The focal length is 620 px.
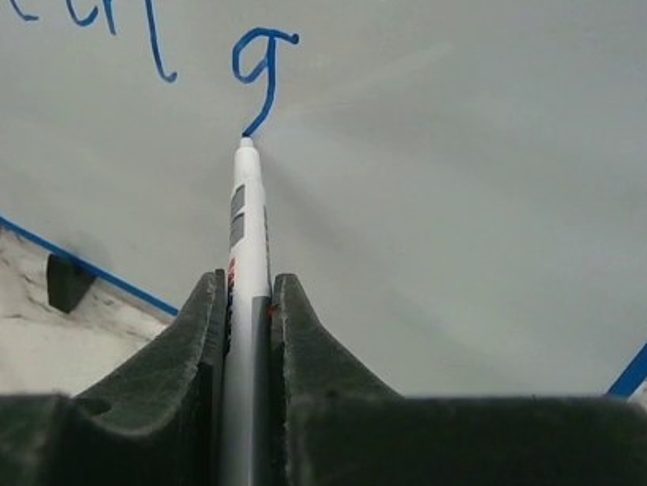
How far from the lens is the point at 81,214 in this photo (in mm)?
274

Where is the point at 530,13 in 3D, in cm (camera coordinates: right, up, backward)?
(4.7, 5.3, -14.2)

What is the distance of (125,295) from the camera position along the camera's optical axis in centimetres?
31.6

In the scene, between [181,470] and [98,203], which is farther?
[98,203]

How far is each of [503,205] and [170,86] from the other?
0.369ft

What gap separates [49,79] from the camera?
8.85 inches

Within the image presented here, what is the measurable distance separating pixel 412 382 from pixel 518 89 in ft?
0.436

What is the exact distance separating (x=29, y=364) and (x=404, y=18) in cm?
25.4

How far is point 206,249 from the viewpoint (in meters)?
0.250

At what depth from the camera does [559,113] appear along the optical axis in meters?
0.155

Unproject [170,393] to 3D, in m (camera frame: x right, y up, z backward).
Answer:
(-0.021, -0.020, -0.084)

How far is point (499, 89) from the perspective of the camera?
0.157 meters

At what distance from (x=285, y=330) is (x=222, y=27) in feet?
0.347

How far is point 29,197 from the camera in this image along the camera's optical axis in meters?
0.283

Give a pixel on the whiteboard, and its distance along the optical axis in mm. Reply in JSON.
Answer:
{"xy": [484, 141], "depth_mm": 168}

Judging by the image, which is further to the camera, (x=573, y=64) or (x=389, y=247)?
(x=389, y=247)

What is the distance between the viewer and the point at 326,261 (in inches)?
8.88

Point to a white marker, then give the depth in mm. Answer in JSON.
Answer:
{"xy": [244, 228], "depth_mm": 154}
